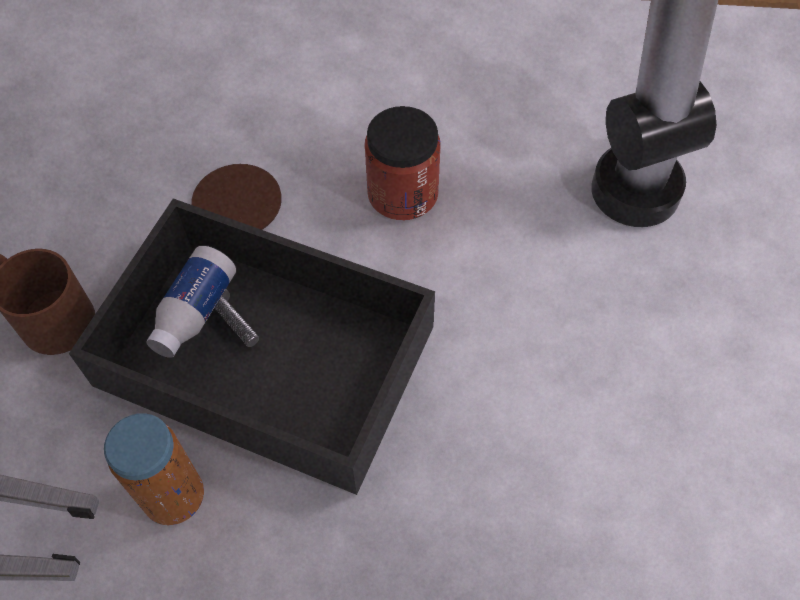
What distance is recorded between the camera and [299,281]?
0.995 meters

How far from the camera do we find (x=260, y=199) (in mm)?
1057

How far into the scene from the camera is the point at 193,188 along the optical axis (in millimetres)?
1071

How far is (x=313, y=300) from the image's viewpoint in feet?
3.250

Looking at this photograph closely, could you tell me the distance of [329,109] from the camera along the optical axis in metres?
1.131

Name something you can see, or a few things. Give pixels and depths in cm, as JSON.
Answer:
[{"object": "mug", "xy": [38, 290], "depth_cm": 98.4}, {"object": "jar", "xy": [154, 468], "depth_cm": 75.4}]

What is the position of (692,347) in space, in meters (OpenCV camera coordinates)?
(0.308, 0.050, 0.962)

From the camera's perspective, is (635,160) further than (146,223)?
No

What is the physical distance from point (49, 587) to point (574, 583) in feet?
1.587

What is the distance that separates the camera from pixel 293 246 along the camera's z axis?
0.940 metres

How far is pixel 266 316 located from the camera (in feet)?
3.218

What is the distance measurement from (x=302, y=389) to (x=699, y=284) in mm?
446

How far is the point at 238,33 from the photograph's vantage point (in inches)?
47.14

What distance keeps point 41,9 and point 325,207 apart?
512 millimetres

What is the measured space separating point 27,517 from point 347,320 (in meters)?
0.368

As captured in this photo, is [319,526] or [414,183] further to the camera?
[414,183]

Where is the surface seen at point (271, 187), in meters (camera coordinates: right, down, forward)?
(-0.150, -0.131, 1.066)

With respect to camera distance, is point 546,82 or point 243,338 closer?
point 243,338
